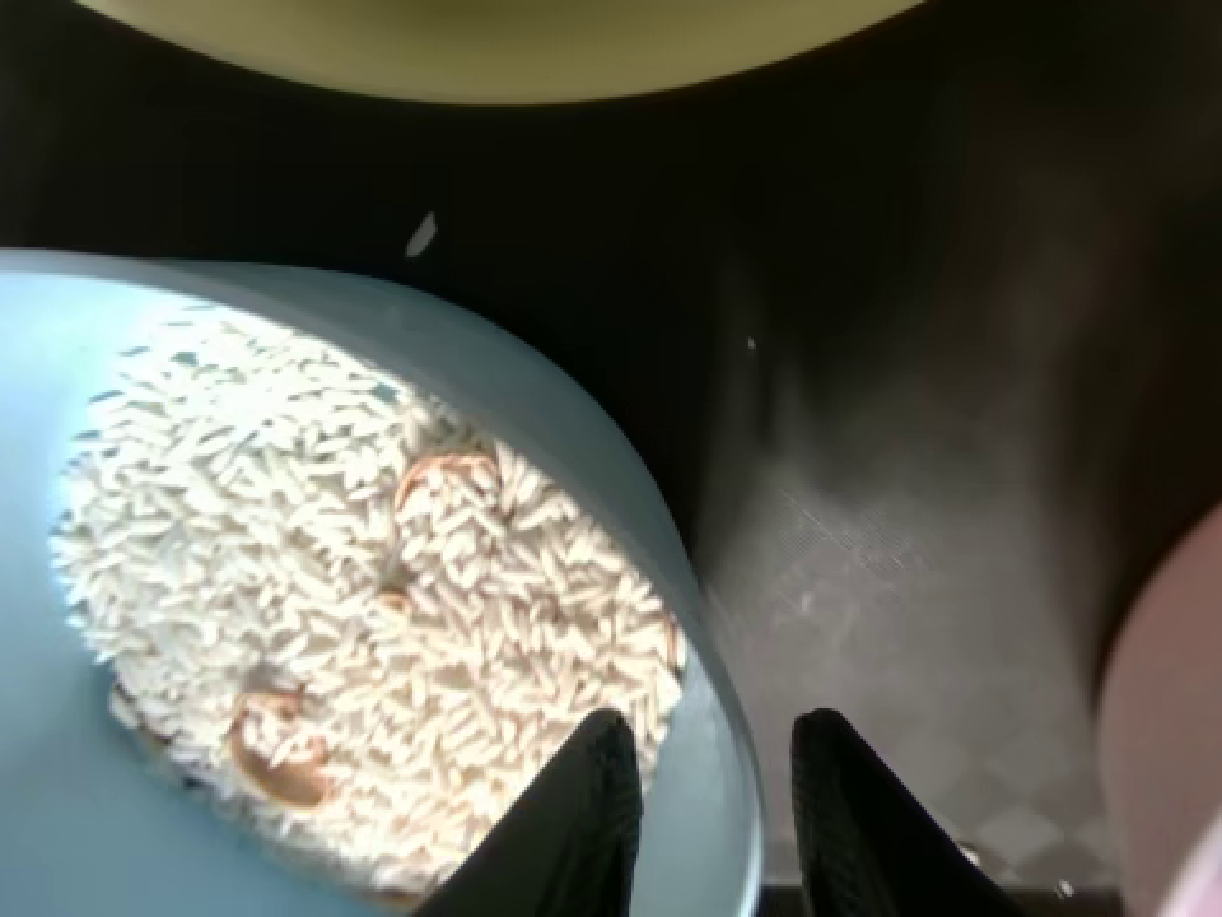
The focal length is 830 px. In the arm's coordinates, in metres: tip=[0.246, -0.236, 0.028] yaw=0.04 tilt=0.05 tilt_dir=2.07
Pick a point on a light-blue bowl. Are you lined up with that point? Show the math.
Light-blue bowl: pixel (39, 829)
Spot straight below the gripper: (704, 584)
Error right in the image ~ -0.095 m
Error up in the image ~ -0.028 m
Image right, in the arm's axes = (cos(yaw), sin(yaw)) = (cos(0.04), sin(0.04)) = (0.999, 0.040)
Image up, in the arm's axes = (-sin(yaw), cos(yaw)) = (-0.040, 0.999)
Move = error right * image right + error up * image up = -0.095 * (0.999, 0.040) + (-0.028) * (-0.040, 0.999) = (-0.094, -0.032) m
New position = tip + move = (0.246, -0.236) + (-0.094, -0.032) = (0.152, -0.268) m
Distance to move = sqrt((-0.094)**2 + (-0.032)**2) = 0.099 m
Lined up (within 0.02 m)? 0.099 >= 0.02, so no
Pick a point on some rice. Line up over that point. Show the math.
Rice: pixel (367, 615)
Spot straight below the gripper: (704, 584)
Error right in the image ~ -0.049 m
Error up in the image ~ -0.001 m
Image right, in the arm's axes = (cos(yaw), sin(yaw)) = (cos(0.04), sin(0.04)) = (0.999, 0.040)
Image up, in the arm's axes = (-sin(yaw), cos(yaw)) = (-0.040, 0.999)
Move = error right * image right + error up * image up = -0.049 * (0.999, 0.040) + (-0.001) * (-0.040, 0.999) = (-0.049, -0.003) m
New position = tip + move = (0.246, -0.236) + (-0.049, -0.003) = (0.197, -0.239) m
Distance to move = sqrt((-0.049)**2 + (-0.003)**2) = 0.049 m
Lined up before the move (within 0.02 m)? 0.049 >= 0.02, so no
